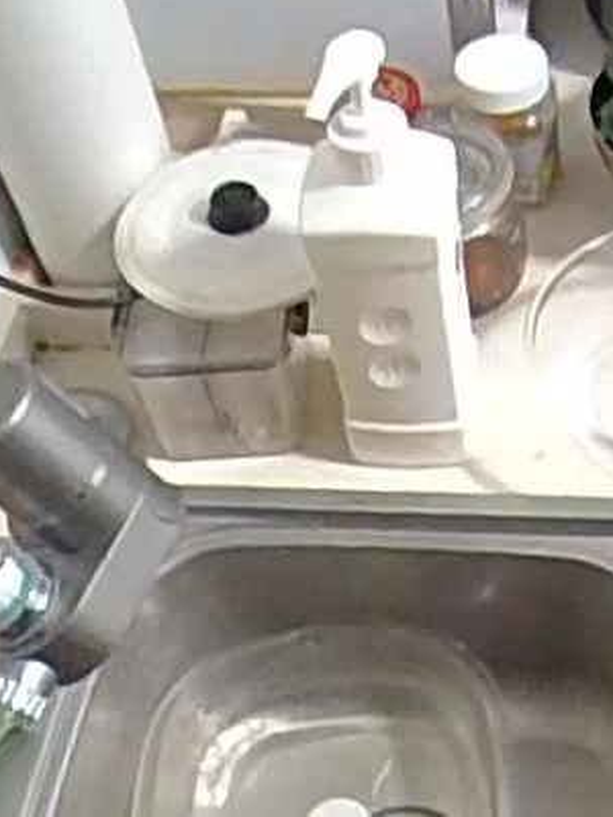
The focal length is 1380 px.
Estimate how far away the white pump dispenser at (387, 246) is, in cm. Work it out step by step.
Endpoints: (361, 28), (403, 466)
Actual span ~ 24.4 cm
Span in the image = sqrt((403 - 361)**2 + (466 - 28)**2) = 440 px
Distance = focal length * actual span / span in the image = 1380 * 24.4 / 440 = 76.5 cm
